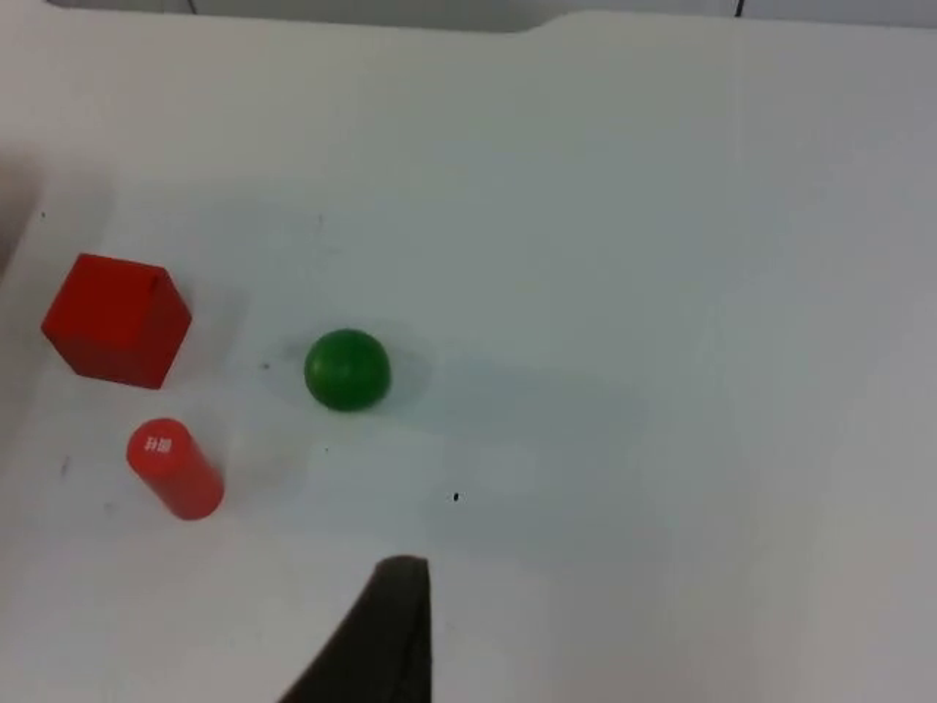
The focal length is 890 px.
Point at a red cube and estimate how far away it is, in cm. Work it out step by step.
Location: (116, 320)
Endpoints: (104, 379), (129, 261)
Apparent size = sqrt((129 - 104)**2 + (379 - 261)**2) = 121 px
Physical size ~ 6.6 cm
Distance = focal length * physical size / apparent size = 890 * 6.6 / 121 = 48.5 cm
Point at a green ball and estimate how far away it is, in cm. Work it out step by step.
Location: (347, 371)
Endpoints: (303, 370), (390, 370)
Apparent size = 390 - 303 = 87 px
Physical size ~ 4.4 cm
Distance = focal length * physical size / apparent size = 890 * 4.4 / 87 = 45.0 cm
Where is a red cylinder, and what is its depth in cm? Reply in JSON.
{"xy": [176, 467], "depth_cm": 39.9}
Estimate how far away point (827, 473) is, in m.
0.452
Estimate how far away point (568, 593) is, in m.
0.424
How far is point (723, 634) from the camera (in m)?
0.413
